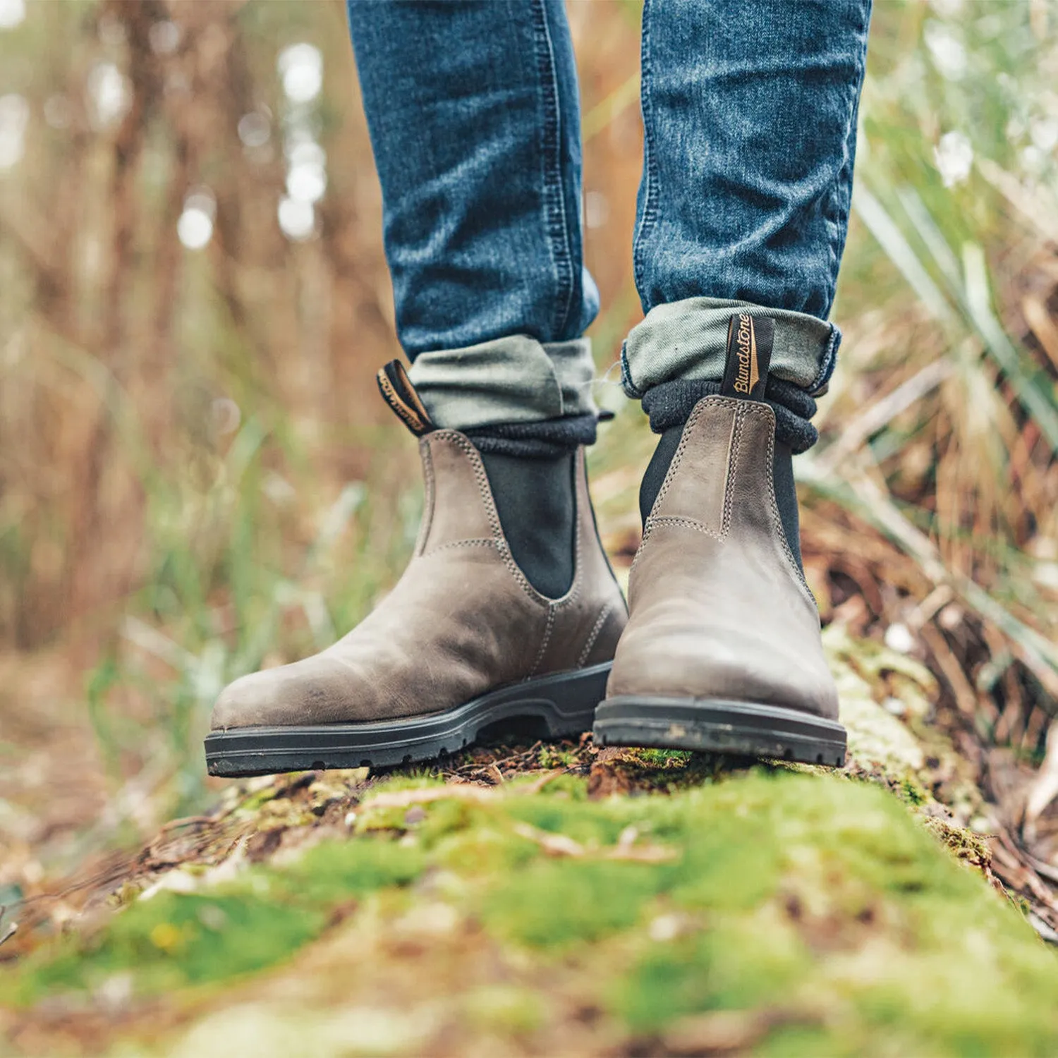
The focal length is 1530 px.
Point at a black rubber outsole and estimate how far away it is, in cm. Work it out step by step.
Pixel: (415, 734)
Opposite edges: (209, 763), (602, 696)
Size in pixels = sqrt((602 - 209)^2 + (763 - 696)^2) = 399 px
Physical size: about 18.1 cm
Depth = focal length * physical size / size in pixels = 1530 * 18.1 / 399 = 69.4 cm
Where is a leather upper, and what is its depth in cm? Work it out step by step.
Pixel: (446, 617)
Opposite edges: (215, 728), (596, 534)
Size in pixels = sqrt((596 - 215)^2 + (728 - 534)^2) = 428 px
Physical size: about 20.4 cm
Depth = focal length * physical size / size in pixels = 1530 * 20.4 / 428 = 72.9 cm
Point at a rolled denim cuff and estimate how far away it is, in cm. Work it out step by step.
Pixel: (706, 346)
Opposite edges: (621, 350), (839, 342)
Size in pixels = sqrt((839 - 621)^2 + (350 - 342)^2) = 218 px
Physical size: about 9.4 cm
Depth = focal length * physical size / size in pixels = 1530 * 9.4 / 218 = 66.0 cm
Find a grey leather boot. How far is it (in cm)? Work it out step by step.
Pixel: (721, 606)
Opposite edges: (727, 752), (730, 353)
Size in pixels = sqrt((730 - 727)^2 + (752 - 353)^2) = 399 px
Physical size: about 16.7 cm
Depth = focal length * physical size / size in pixels = 1530 * 16.7 / 399 = 64.0 cm
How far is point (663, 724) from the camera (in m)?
0.60
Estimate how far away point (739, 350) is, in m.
0.65
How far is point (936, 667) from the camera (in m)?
0.97
